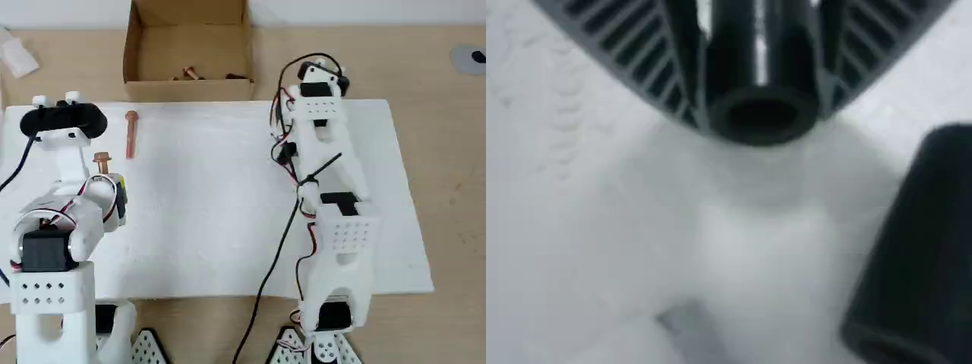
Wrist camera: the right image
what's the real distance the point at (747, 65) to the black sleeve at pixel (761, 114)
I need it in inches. Roughly 1.0 inches in a straight line.
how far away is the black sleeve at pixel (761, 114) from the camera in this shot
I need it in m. That's 0.144 meters.
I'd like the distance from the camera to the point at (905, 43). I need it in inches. That's 3.8 inches.
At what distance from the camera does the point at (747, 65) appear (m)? Roughly 0.123 meters.
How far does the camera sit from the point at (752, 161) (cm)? 12.7 centimeters.
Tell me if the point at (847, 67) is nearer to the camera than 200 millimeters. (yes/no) yes
